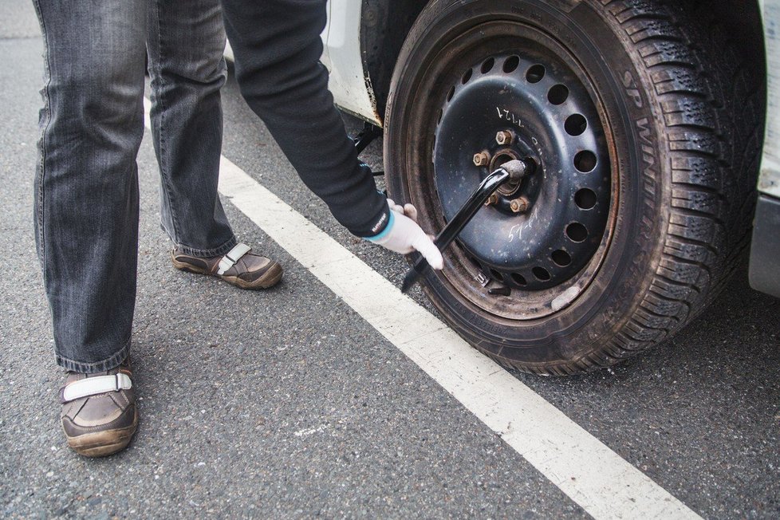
Q1. Is the lug wrench at x=468, y=212 more than 0.01 m in width?
A1. yes

Q2. Depth comparison between the black steel wheel rim at x=537, y=130 and the brown leather sandal at x=233, y=267: which is farther?
A2. the brown leather sandal

Q3. How long does the black steel wheel rim at x=537, y=130 measure from end to end? Round it.
A3. roughly 0.4 m

Q4. What's the as-the-crow-flies distance from the brown leather sandal at x=233, y=267 to the lug wrench at x=468, y=212? Round it.
A4. roughly 0.5 m

Q5. Could you tell me how far apart the white glove at x=407, y=235 and the black steel wheel rim at x=537, y=130 really are? Round it.
A5. roughly 0.2 m

